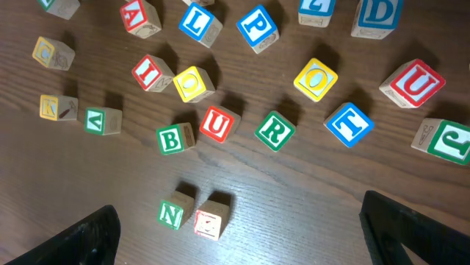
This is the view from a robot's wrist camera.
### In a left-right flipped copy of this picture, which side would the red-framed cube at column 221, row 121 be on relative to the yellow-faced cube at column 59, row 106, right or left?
Left.

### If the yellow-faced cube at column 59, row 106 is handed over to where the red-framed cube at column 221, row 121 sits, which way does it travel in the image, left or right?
Right.

